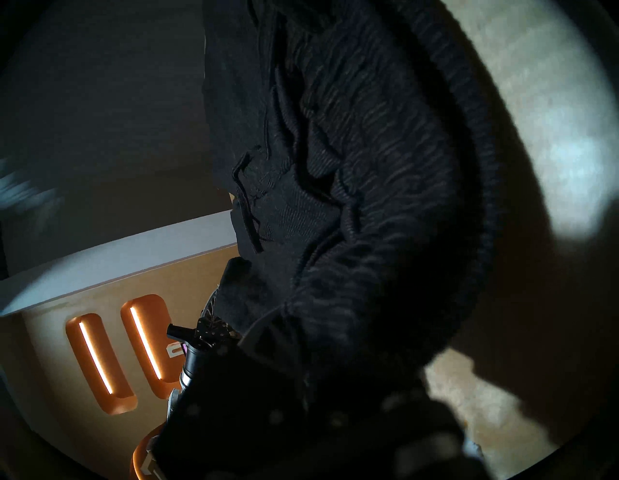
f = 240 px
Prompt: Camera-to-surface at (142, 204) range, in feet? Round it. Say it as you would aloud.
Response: six feet

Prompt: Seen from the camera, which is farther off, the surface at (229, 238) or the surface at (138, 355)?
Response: the surface at (138, 355)

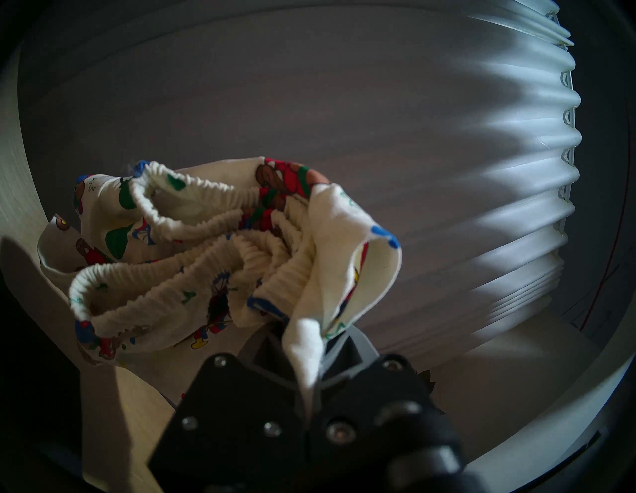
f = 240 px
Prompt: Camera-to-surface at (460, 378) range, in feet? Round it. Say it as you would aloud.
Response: four feet

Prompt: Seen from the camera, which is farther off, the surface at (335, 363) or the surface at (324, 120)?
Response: the surface at (324, 120)

